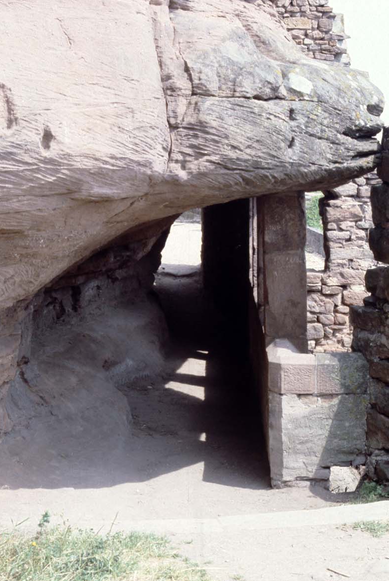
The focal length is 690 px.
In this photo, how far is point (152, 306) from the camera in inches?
419

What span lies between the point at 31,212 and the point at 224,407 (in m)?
4.53

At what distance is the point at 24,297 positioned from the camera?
5.63 meters

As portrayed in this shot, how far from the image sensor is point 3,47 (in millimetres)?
4055

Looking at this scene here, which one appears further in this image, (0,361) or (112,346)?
(112,346)

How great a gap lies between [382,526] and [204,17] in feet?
12.5

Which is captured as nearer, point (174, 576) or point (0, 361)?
point (174, 576)

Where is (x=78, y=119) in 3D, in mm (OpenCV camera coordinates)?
(-715, -1049, 4231)

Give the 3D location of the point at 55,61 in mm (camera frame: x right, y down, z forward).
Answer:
(-848, -1400, 4215)

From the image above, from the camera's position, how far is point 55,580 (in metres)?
3.15

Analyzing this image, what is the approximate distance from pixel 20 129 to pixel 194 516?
308 cm

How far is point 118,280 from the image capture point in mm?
9753

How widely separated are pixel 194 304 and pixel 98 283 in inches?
171

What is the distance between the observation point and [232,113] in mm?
4929

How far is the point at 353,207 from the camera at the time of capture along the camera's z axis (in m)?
10.3

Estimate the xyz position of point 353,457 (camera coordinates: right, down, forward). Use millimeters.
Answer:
(1347, 1417, 5845)

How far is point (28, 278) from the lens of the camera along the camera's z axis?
5237mm

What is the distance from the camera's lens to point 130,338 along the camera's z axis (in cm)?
914

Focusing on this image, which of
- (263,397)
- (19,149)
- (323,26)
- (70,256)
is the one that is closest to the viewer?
(19,149)

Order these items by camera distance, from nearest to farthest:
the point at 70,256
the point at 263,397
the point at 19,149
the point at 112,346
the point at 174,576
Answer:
the point at 174,576 < the point at 19,149 < the point at 70,256 < the point at 263,397 < the point at 112,346

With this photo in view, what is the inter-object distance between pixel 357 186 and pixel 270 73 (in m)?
5.41

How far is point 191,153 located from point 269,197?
1.71 metres

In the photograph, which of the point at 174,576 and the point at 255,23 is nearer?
the point at 174,576
